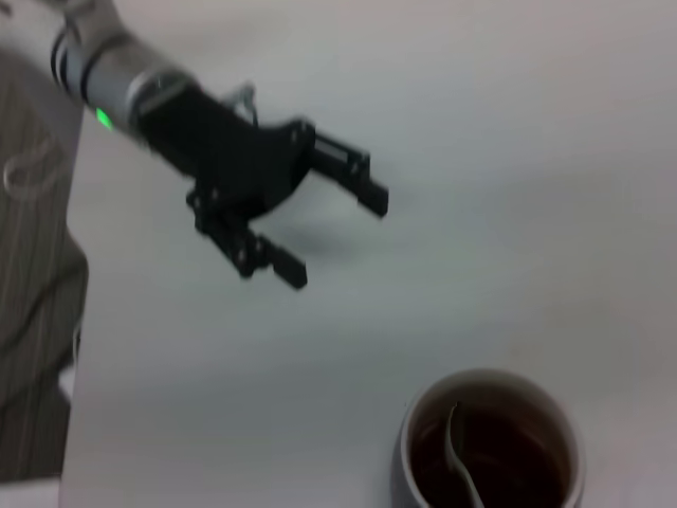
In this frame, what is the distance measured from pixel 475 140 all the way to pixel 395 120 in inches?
2.67

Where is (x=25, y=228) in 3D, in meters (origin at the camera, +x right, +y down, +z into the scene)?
(-0.712, -0.061, 1.442)

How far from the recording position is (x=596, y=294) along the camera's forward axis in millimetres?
416

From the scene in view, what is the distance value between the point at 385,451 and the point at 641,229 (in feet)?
0.76

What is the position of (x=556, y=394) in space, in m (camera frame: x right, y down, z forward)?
(0.125, 0.082, 0.381)

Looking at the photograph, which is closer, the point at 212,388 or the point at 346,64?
the point at 212,388

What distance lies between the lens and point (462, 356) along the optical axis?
0.40 m

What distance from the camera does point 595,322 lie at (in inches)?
15.94

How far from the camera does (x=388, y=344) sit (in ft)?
1.34

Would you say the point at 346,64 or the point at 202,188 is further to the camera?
the point at 346,64

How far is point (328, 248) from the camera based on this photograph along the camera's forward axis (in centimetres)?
45.7

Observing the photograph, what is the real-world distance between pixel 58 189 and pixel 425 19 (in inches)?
45.85

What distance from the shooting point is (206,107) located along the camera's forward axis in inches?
14.09

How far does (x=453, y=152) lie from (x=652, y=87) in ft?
0.56

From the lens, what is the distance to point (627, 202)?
45.4 centimetres

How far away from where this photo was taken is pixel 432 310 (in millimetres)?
420

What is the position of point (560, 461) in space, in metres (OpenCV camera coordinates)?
(0.100, 0.097, 0.303)

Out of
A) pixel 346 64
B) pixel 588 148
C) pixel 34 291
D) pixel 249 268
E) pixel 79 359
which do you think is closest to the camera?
pixel 249 268

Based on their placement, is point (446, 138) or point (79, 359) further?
point (446, 138)

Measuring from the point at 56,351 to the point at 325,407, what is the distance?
1029mm

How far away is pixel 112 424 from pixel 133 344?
5.4cm

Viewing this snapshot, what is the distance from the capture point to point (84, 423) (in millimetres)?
399

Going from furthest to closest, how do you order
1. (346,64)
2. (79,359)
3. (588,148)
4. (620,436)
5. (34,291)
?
(34,291)
(346,64)
(588,148)
(79,359)
(620,436)
